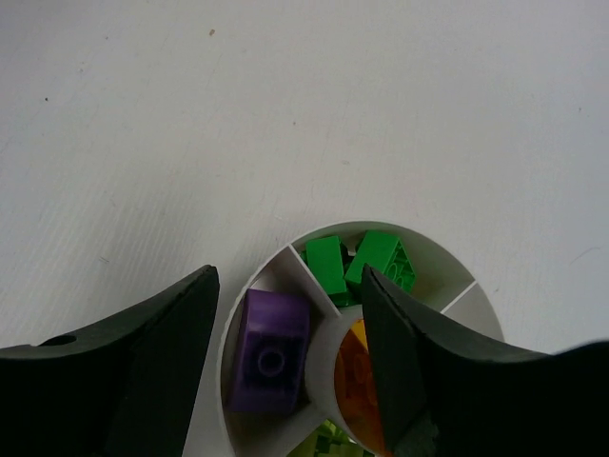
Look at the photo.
- How far apart are point (194, 132) and point (427, 76) in real space, point to point?
A) 7.3 centimetres
B) 12.6 centimetres
C) 21.9 centimetres
D) 37.8 centimetres
- C)
- Work out how far point (381, 343) is from the camera's viewpoint.
A) 11.5 centimetres
B) 22.4 centimetres
- A)
- Which object, point (427, 76) or point (194, 132), has more distance to the camera?
A) point (427, 76)
B) point (194, 132)
- A)
- Give me the range from the camera to point (567, 42).
A) 12.3 centimetres
B) 22.1 centimetres
C) 39.9 centimetres
D) 71.9 centimetres
- C)
- how far is point (490, 99) from point (567, 42) in real life
A) 13.9 centimetres
B) 6.6 centimetres
- A)
- Camera distance of point (490, 99)?
A) 35.5 centimetres
B) 7.6 centimetres
C) 16.4 centimetres
D) 76.8 centimetres
- A)
